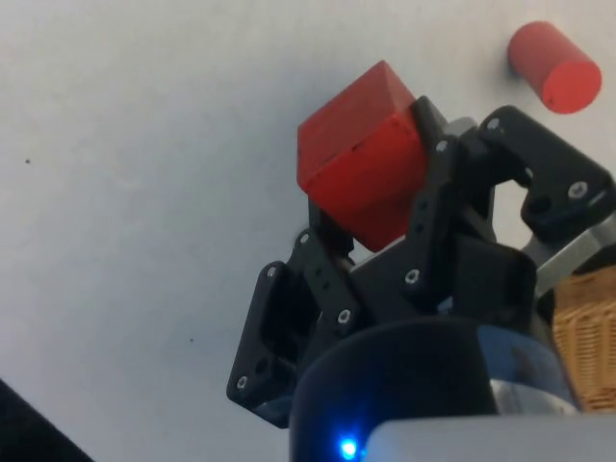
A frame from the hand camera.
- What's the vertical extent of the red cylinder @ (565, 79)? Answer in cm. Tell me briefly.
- It stands 6.0 cm high.
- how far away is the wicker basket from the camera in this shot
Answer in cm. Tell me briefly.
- 45.2 cm or so.
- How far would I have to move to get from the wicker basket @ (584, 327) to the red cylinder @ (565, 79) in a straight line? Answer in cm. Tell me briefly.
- That's roughly 23.9 cm.
